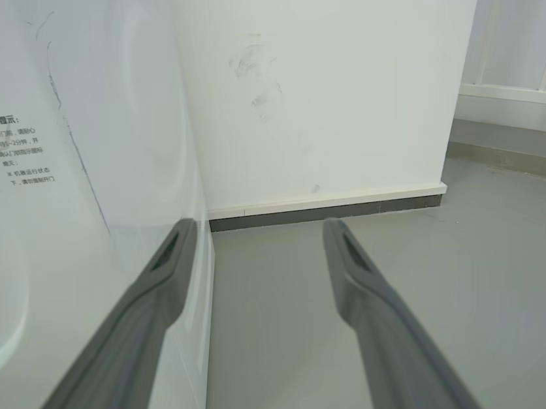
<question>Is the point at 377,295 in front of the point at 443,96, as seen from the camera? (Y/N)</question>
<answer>Y</answer>
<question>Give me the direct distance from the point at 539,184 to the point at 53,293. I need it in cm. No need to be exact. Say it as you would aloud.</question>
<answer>One hundred thirty-six centimetres</answer>
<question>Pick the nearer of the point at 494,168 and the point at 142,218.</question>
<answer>The point at 142,218</answer>
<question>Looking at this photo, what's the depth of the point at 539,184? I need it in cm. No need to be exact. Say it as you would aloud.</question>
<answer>One hundred nine centimetres</answer>
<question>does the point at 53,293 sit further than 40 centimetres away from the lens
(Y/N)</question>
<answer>N</answer>
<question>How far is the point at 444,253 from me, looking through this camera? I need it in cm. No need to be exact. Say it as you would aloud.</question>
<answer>Eighty-three centimetres</answer>
